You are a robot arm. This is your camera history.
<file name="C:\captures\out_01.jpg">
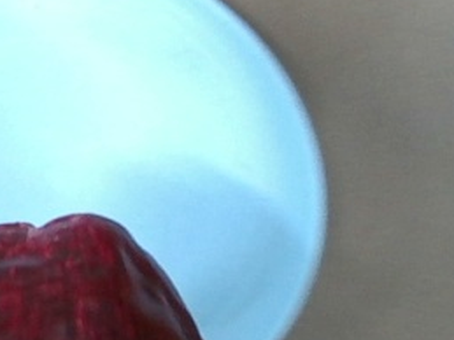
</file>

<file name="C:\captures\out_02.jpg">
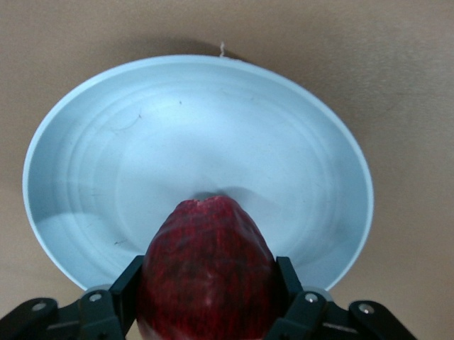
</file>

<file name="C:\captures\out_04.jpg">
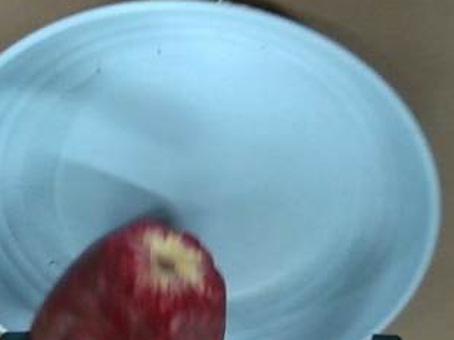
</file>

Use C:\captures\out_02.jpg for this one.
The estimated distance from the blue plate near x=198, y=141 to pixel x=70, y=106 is 6.6 cm.
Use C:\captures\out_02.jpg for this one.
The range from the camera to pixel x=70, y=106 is 12.7 cm.
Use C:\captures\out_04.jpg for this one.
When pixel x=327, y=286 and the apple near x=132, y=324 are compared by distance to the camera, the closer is the apple near x=132, y=324.
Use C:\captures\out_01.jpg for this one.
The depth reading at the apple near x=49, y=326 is 12.0 cm.
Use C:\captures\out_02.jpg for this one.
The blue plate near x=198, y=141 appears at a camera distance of 16.0 cm.
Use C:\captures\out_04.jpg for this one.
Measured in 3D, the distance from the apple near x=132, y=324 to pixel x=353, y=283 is 11.4 cm.
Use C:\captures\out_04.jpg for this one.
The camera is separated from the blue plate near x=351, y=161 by 23.7 cm.
